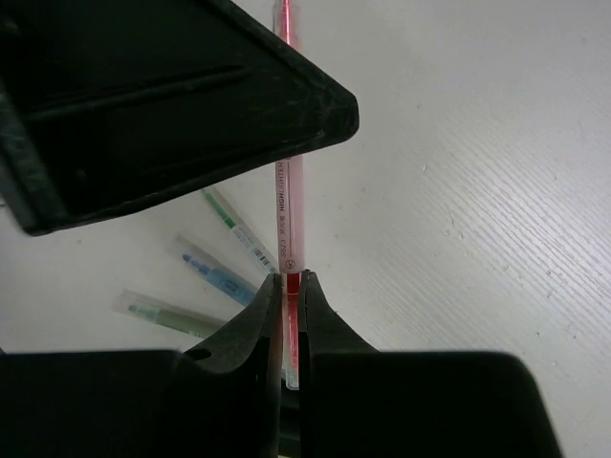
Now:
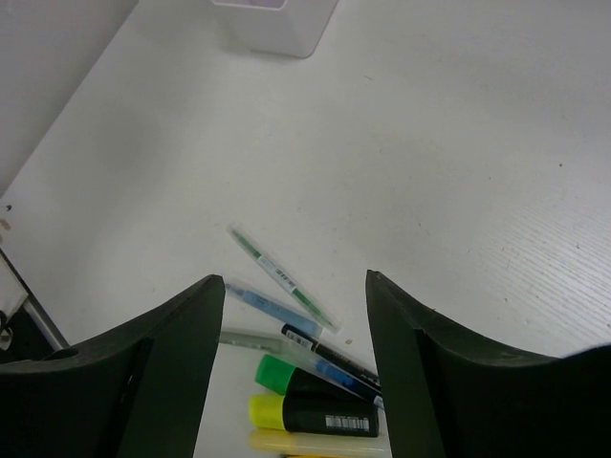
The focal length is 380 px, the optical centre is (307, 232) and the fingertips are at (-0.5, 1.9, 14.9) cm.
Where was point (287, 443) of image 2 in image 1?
out of view
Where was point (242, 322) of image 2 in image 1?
[202, 306]
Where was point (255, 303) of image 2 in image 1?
[223, 288]
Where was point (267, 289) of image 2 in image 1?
[240, 271]
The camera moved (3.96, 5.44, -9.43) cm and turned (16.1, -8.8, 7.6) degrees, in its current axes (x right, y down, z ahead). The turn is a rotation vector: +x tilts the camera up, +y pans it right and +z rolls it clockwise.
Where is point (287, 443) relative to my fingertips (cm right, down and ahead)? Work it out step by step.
In image 1: out of view, so can't triangulate
Depth by eye ≈ 29.3 cm
Right of the camera ≈ -1.6 cm
Down from the camera ≈ 16.5 cm
Offset = (right, down, depth) - fingertips = (-1.6, 16.5, 29.3) - (-0.5, 1.9, 14.9) = (-1.1, 14.6, 14.4) cm
Between the fingers? no
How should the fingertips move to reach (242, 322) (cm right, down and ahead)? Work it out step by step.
In image 1: (202, 306)
Lens distortion: small
Without the rotation = (202, 306) rotated by (-16.1, 8.8, -7.6) degrees = (274, 433)
Parallax in y = 433 - 322 = 111 px
Pixels from centre = 433 - 232 = 201 px
Depth = (focal length · move down - pixels from centre · move ahead) / parallax = (380 · 5.44 - 201 · (-9.43)) / 111 = (2067.2 - (-1895.43)) / 111 = 3962.63 / 111 = 35.7 cm
Right of the camera = (x - centre x) · depth / focal length = (242 - 307) · 35.7 / 380 = -6.1 cm
Down from the camera = (y - centre y) · depth / focal length = (322 - 232) · 35.7 / 380 = 8.5 cm
Offset = (right, down, depth) - fingertips = (-6.1, 8.5, 35.7) - (-0.5, 1.9, 14.9) = (-5.6, 6.6, 20.8) cm
Between the fingers? no
